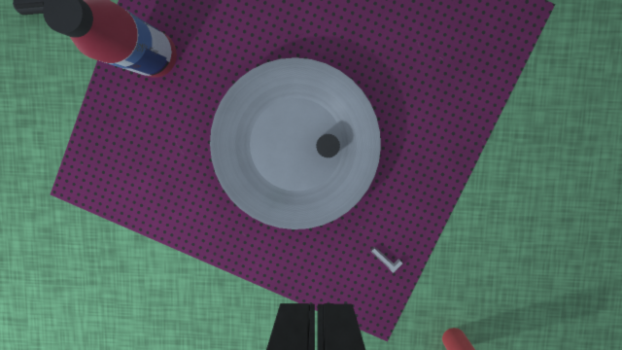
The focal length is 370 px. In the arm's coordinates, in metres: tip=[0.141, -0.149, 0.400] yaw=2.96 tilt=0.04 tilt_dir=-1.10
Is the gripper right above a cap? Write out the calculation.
Cap: pixel (328, 146)
Spot straight below the gripper: (322, 187)
Offset right in the image: about 0.006 m
Offset up in the image: about 0.049 m
Image right, in the arm's axes = (cos(yaw), sin(yaw)) = (cos(2.96), sin(2.96)) = (-0.984, 0.181)
Image up, in the arm's axes = (-sin(yaw), cos(yaw)) = (-0.181, -0.984)
Move = offset right * image right + offset up * image up = 0.006 * (-0.984, 0.181) + 0.049 * (-0.181, -0.984) = (-0.015, -0.047) m
Goal = tip + move = (0.141, -0.149) + (-0.015, -0.047) = (0.126, -0.196) m
Length of the move = sqrt((-0.015)^2 + (-0.047)^2) = 0.049 m
Lined up (within 0.02 m)? 0.049 >= 0.02, so no
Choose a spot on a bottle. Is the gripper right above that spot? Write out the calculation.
Bottle: pixel (112, 35)
Spot straight below the gripper: (322, 187)
Offset right in the image: about -0.174 m
Offset up in the image: about 0.144 m
Image right, in the arm's axes = (cos(yaw), sin(yaw)) = (cos(2.96), sin(2.96)) = (-0.984, 0.181)
Image up, in the arm's axes = (-sin(yaw), cos(yaw)) = (-0.181, -0.984)
Move = offset right * image right + offset up * image up = -0.174 * (-0.984, 0.181) + 0.144 * (-0.181, -0.984) = (0.145, -0.173) m
Goal = tip + move = (0.141, -0.149) + (0.145, -0.173) = (0.286, -0.322) m
Length of the move = sqrt(0.145^2 + (-0.173)^2) = 0.226 m
Lined up (within 0.02 m)? 0.226 >= 0.02, so no
